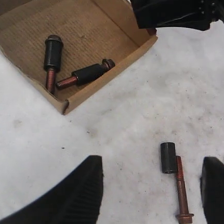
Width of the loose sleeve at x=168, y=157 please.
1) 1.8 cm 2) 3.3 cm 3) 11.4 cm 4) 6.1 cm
1) 1.8 cm
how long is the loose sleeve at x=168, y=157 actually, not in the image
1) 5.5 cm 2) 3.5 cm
2) 3.5 cm
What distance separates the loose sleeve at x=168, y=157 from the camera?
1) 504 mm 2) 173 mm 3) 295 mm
3) 295 mm
